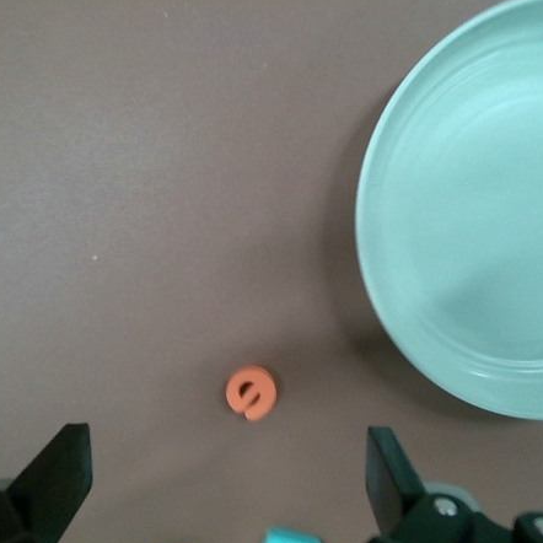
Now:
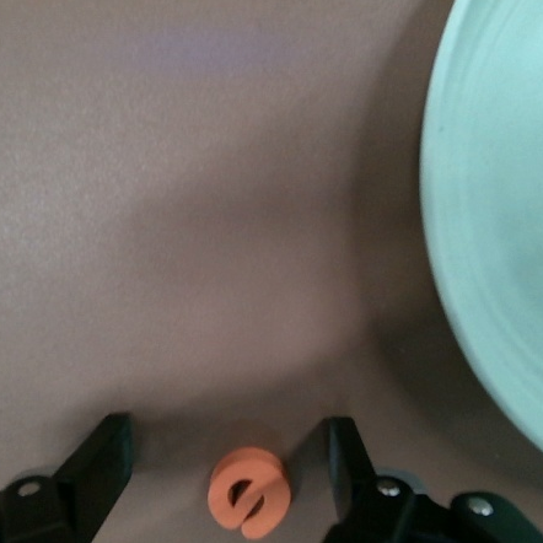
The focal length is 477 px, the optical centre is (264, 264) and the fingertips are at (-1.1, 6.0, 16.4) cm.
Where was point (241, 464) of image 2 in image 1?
[248, 372]
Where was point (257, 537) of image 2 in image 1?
[254, 420]
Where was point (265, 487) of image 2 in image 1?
[261, 387]
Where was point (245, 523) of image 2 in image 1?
[247, 409]
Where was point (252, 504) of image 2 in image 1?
[252, 397]
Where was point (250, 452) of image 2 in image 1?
[254, 367]
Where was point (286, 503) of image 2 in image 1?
[273, 398]
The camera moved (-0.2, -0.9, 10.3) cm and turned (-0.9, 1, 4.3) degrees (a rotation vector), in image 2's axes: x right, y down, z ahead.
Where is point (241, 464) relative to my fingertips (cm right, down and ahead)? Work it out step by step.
Same point in image 1: (248, 372)
Lens distortion: small
Without the rotation = (248, 372) rotated by (0.9, -1, -4.3) degrees = (248, 365)
Parallax in y = 365 - 464 = -99 px
Pixels from centre = 365 - 264 = 101 px
Depth = (focal length · move down - pixels from centre · move ahead) / parallax = (477 · (-0.9) - 101 · 10.3) / (-99) = (-429.3 - 1040.3) / (-99) = -1469.6 / (-99) = 14.8 cm
Right of the camera = (x - centre x) · depth / focal length = (241 - 264) · 14.8 / 477 = -0.7 cm
Down from the camera = (y - centre y) · depth / focal length = (464 - 264) · 14.8 / 477 = 6.2 cm
Offset = (right, down, depth) - fingertips = (-0.7, 6.2, 14.8) - (-1.1, 6.0, 16.4) = (0.4, 0.2, -1.6) cm
Would closing now pinch that exact spot? yes
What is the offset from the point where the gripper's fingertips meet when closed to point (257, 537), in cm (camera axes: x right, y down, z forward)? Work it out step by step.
Same point in image 1: (254, 420)
Lens distortion: small
Without the rotation = (254, 420) rotated by (0.9, -1, -4.3) degrees = (257, 412)
Parallax in y = 412 - 537 = -125 px
Pixels from centre = 412 - 264 = 148 px
Depth = (focal length · move down - pixels from centre · move ahead) / parallax = (477 · (-0.9) - 148 · 10.3) / (-125) = (-429.3 - 1524.4) / (-125) = -1953.7 / (-125) = 15.6 cm
Right of the camera = (x - centre x) · depth / focal length = (257 - 264) · 15.6 / 477 = -0.2 cm
Down from the camera = (y - centre y) · depth / focal length = (537 - 264) · 15.6 / 477 = 8.9 cm
Offset = (right, down, depth) - fingertips = (-0.2, 8.9, 15.6) - (-1.1, 6.0, 16.4) = (0.9, 2.9, -0.8) cm
Would closing now pinch that exact spot? no
